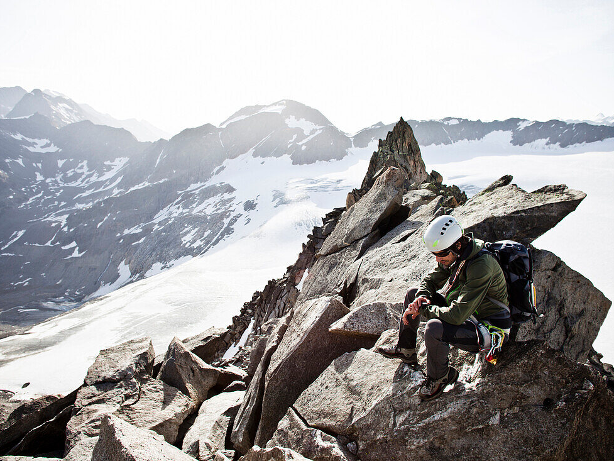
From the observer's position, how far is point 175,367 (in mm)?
10944

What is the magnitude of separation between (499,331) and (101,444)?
7127mm

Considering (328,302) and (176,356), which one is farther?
(176,356)

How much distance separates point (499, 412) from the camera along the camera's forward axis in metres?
4.11

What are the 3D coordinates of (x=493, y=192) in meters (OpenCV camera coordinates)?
(6.03, -1.21, 9.98)

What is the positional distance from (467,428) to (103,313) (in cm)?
6052

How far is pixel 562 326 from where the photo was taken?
24.1 feet

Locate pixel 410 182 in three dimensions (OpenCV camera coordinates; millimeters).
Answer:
(6492, -3003, 19320)

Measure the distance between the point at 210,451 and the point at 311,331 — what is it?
3.75 meters

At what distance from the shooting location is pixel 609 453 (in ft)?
13.3

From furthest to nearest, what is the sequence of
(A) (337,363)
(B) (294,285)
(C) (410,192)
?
(B) (294,285) > (C) (410,192) > (A) (337,363)

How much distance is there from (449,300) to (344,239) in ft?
30.7

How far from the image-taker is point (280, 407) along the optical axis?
6.97 m

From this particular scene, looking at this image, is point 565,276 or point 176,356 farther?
point 176,356

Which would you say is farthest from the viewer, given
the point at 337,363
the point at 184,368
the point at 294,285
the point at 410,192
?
the point at 294,285

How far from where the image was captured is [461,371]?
4.77m

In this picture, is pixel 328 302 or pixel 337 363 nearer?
pixel 337 363

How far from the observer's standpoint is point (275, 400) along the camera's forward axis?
23.2 feet

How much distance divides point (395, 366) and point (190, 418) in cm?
757

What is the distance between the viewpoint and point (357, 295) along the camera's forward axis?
35.4ft

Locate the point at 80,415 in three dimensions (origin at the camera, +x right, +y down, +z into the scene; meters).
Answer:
(-6.39, 5.22, 8.39)

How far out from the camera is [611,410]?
403cm

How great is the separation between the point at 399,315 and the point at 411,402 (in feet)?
8.25
